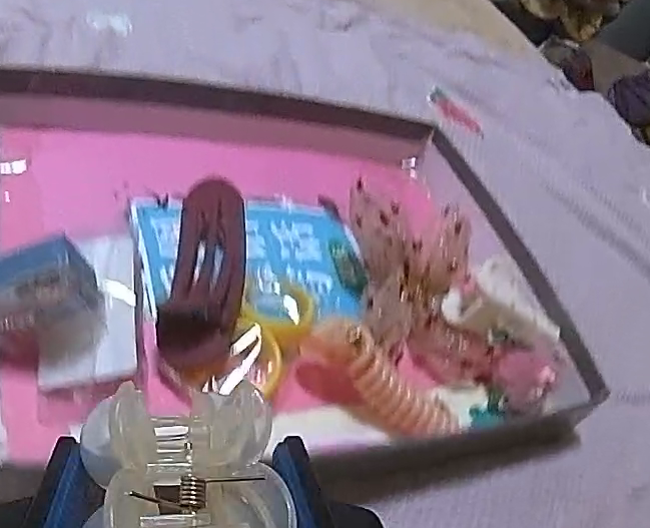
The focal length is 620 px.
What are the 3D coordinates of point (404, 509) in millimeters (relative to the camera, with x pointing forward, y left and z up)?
(245, -37, -101)

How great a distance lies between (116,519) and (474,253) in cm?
33.7

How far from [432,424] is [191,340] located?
0.364ft

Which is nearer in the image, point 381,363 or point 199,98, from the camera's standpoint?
point 381,363

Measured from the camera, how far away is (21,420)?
197 mm

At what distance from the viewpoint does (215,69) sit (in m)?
0.42

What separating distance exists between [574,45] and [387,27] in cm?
136.4

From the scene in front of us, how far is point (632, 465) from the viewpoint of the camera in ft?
1.08

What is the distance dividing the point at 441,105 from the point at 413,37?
0.16 meters

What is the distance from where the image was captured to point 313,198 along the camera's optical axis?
1.203ft

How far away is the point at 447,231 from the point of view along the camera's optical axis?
1.064 feet

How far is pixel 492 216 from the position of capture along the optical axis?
38.9cm

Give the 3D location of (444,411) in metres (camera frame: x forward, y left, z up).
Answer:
(0.270, -0.055, -0.064)

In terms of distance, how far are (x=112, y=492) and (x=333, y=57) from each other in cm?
48.9

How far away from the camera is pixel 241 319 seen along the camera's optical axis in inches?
10.11

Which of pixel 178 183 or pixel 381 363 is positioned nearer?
pixel 381 363

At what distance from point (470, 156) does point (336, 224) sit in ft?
0.64

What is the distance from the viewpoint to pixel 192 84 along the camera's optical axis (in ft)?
1.12

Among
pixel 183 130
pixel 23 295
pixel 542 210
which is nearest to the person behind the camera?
pixel 23 295

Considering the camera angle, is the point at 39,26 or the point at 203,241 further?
the point at 39,26

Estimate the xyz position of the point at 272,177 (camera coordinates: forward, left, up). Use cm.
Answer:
(36.4, 3.0, 5.1)

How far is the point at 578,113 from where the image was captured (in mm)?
742

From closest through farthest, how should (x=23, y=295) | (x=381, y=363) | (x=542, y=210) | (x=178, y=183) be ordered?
(x=23, y=295) → (x=381, y=363) → (x=178, y=183) → (x=542, y=210)
